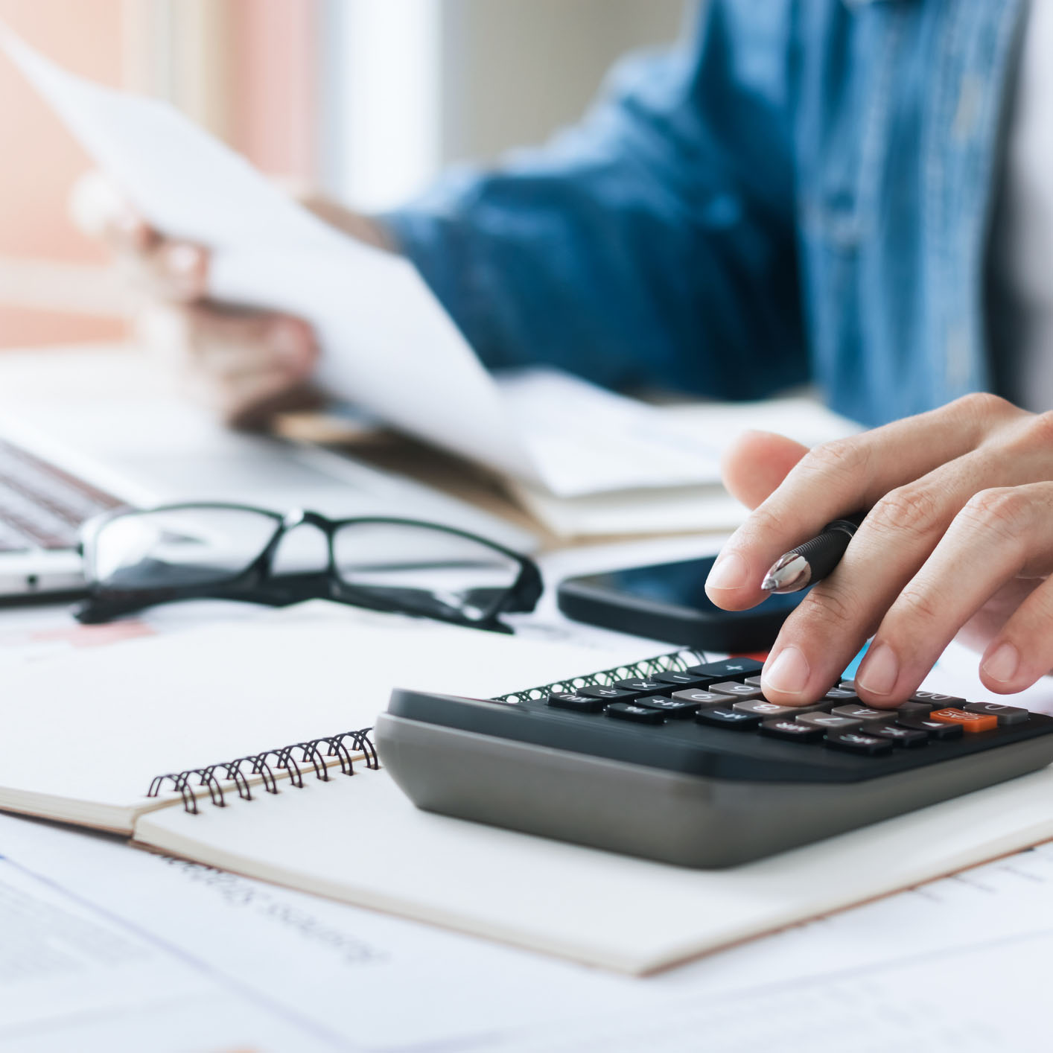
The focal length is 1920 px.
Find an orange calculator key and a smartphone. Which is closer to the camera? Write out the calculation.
Orange calculator key: at (966, 719), depth ≈ 40.5 cm
Smartphone: at (672, 607), depth ≈ 52.6 cm
Depths: 40.5 < 52.6
Answer: orange calculator key
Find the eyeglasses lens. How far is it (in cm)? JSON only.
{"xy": [424, 569], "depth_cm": 61.5}
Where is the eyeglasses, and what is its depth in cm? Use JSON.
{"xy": [300, 562], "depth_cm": 58.3}
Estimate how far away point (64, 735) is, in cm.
42.9
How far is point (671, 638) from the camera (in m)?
0.524
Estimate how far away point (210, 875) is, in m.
0.376
